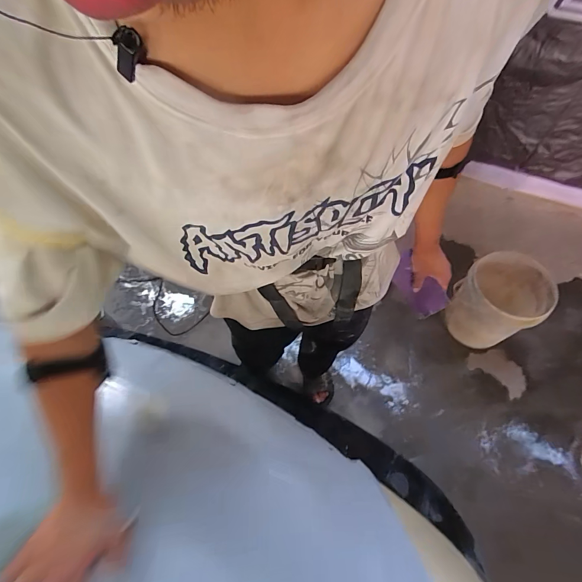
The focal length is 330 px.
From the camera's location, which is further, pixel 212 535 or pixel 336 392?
pixel 336 392

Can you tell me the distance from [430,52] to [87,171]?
0.239m

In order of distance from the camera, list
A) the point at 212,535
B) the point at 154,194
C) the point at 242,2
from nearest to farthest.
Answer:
the point at 242,2 → the point at 154,194 → the point at 212,535

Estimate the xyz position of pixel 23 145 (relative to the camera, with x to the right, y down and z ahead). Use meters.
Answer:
(-0.166, -0.090, 0.208)

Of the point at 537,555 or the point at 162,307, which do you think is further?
the point at 162,307

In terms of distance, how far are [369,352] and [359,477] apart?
0.976 metres

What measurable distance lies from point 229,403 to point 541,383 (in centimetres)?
142.2

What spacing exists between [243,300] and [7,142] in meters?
0.407

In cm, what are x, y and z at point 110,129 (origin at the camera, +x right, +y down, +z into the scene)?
(-11.4, -10.2, 21.2)

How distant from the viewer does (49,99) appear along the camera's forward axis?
0.192 metres

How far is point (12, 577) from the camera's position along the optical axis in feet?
1.225

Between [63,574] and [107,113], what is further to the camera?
[63,574]

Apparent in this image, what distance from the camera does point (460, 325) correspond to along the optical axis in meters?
1.386

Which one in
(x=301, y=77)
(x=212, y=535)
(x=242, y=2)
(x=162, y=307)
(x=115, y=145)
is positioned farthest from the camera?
(x=162, y=307)

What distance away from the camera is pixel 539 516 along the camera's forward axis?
117.7cm

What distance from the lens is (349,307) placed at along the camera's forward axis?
0.604 metres

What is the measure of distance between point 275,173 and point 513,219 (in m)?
2.234

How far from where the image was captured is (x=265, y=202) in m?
0.274

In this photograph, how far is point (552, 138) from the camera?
5.309 ft

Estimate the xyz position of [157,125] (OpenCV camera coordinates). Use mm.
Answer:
(-84, -104, 211)

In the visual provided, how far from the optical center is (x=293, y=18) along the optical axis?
0.173m

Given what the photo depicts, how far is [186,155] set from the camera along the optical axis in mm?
231

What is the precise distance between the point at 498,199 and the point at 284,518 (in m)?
2.184
